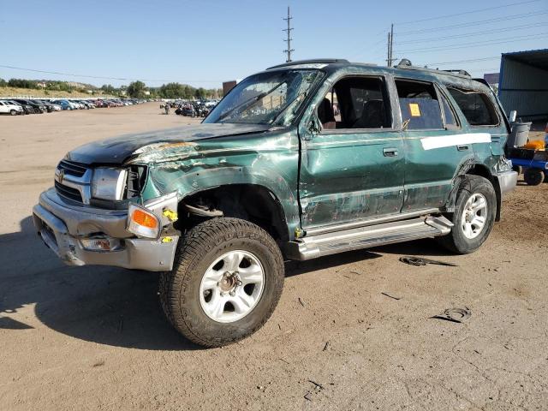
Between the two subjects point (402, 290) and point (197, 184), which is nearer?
point (197, 184)

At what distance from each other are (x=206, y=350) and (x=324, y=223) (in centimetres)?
148

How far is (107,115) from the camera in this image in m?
51.8

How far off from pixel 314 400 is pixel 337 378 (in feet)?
0.88

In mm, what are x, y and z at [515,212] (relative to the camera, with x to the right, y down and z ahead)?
(3960, 120, 7309)

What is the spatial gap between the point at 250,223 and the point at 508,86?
3139cm

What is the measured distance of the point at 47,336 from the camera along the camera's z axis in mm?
3414

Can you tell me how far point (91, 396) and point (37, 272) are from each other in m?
2.31

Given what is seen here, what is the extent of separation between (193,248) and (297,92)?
177 cm

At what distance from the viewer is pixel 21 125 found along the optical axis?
29328 millimetres

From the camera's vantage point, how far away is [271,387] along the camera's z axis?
2793 mm

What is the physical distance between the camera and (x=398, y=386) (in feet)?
9.10

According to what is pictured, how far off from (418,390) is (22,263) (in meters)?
4.19

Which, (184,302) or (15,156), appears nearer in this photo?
(184,302)

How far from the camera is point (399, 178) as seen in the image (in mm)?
4371

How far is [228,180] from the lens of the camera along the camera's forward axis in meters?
3.30

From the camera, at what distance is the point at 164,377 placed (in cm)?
290

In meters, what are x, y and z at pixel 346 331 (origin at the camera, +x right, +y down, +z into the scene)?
(0.56, 0.99, 3.47)

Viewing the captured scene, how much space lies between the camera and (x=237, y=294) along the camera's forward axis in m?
3.36

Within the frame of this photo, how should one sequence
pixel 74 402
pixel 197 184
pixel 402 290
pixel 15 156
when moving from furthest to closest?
pixel 15 156, pixel 402 290, pixel 197 184, pixel 74 402

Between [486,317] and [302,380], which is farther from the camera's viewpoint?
[486,317]

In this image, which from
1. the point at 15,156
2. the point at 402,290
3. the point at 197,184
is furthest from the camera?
the point at 15,156

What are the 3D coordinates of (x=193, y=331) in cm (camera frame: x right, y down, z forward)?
(-56, 88, 311)
